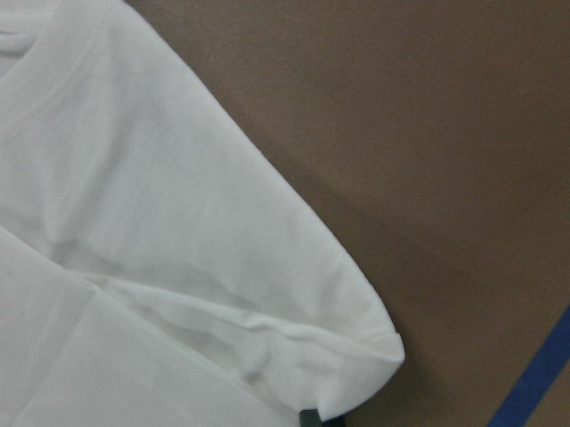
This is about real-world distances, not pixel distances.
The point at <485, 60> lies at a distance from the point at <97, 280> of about 17.8 centimeters.
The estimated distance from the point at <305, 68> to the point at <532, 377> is 14.3 centimeters.
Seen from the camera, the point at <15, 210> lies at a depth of 18.1 centimeters.
